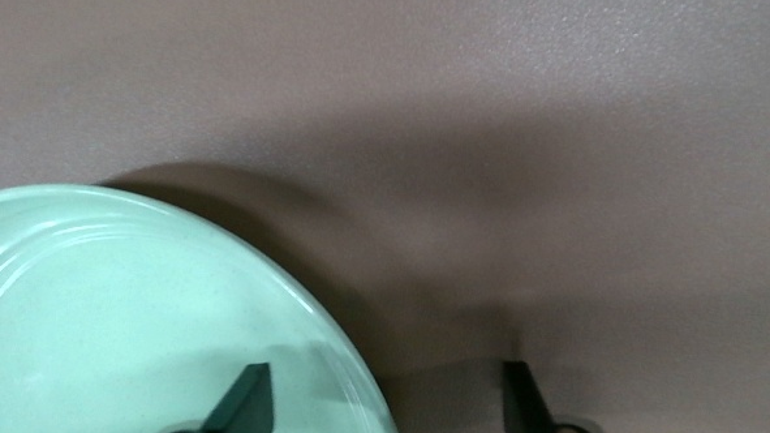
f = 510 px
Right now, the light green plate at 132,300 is 86 millimetres from the gripper tips.
